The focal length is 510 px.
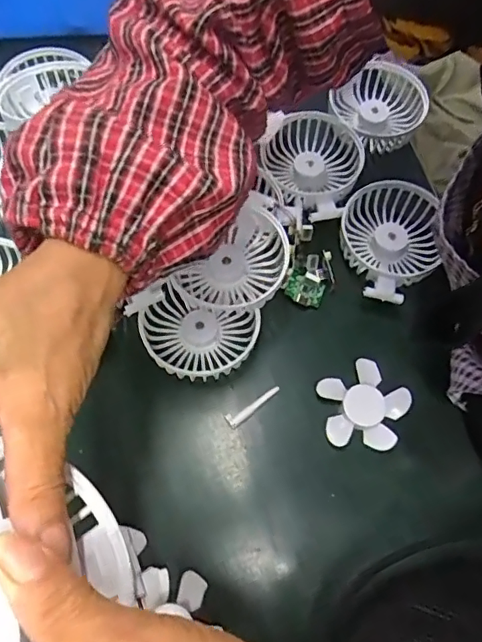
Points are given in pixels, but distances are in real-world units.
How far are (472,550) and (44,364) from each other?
302 millimetres

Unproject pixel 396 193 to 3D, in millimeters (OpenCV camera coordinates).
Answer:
(134, -109, 436)

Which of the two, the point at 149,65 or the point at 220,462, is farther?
the point at 220,462

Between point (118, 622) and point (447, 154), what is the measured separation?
3.191 feet

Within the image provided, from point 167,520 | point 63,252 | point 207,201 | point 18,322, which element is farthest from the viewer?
point 167,520

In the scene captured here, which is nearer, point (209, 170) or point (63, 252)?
point (63, 252)

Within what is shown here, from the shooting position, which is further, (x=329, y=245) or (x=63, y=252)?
(x=329, y=245)

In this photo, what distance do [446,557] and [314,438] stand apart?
0.376 ft

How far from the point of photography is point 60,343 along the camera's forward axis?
7.26 inches

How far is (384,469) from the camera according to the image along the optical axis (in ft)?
1.210

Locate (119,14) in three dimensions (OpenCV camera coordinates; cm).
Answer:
(-6.5, -16.4, 27.1)

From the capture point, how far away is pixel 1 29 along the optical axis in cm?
49.4

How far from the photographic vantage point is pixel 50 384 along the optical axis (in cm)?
18.1

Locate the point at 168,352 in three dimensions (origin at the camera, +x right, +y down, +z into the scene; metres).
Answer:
(-0.056, 0.024, 0.392)

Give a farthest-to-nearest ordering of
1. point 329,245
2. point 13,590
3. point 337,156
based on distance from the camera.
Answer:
point 337,156 > point 329,245 > point 13,590

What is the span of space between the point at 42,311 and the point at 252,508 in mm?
241

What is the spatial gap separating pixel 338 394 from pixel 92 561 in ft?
0.738

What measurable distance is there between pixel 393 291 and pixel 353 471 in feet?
0.463

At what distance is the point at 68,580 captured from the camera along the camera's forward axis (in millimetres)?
165

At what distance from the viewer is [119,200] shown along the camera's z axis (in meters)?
0.205

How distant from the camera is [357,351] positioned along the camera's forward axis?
40.1 cm

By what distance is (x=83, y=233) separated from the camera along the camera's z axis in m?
0.201

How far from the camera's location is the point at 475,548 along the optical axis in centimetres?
33.4
